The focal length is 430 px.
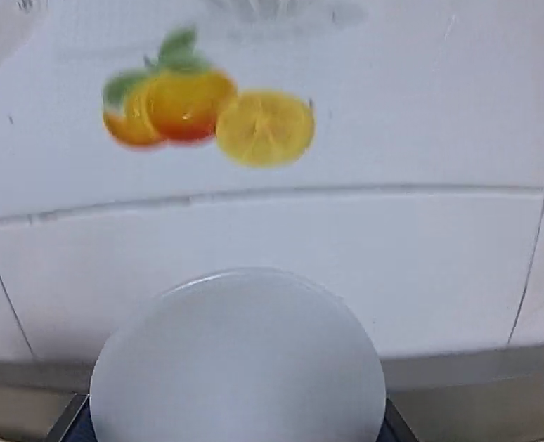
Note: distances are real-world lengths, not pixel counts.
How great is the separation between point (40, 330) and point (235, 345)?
0.213 meters

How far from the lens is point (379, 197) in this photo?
0.211m

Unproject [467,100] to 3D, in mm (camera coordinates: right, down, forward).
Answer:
(95, -61, 189)

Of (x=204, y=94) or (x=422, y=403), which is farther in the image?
(x=422, y=403)

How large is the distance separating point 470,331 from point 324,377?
186mm

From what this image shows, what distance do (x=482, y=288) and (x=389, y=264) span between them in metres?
0.064

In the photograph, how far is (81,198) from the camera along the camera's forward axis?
21.2 cm

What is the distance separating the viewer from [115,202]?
21.3 centimetres

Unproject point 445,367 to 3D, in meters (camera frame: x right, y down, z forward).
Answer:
(0.109, 0.086, 0.239)

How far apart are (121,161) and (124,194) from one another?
0.018m

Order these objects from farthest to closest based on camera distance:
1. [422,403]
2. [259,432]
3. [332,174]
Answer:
[422,403], [332,174], [259,432]

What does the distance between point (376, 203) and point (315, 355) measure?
0.126 meters

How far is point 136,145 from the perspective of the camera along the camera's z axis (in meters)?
0.201

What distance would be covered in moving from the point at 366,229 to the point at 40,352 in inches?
9.04

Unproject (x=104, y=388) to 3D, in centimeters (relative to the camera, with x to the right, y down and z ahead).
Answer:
(-4.2, 4.2, 9.7)

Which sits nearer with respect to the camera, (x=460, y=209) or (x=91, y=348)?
(x=460, y=209)

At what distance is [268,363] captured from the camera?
0.099m

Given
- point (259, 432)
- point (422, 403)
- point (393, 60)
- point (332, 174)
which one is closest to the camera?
point (259, 432)

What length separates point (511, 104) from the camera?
0.188 m

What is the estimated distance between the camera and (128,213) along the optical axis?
0.708ft

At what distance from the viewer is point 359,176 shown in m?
0.207

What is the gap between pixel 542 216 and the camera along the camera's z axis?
0.694 feet

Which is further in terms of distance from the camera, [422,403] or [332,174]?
[422,403]
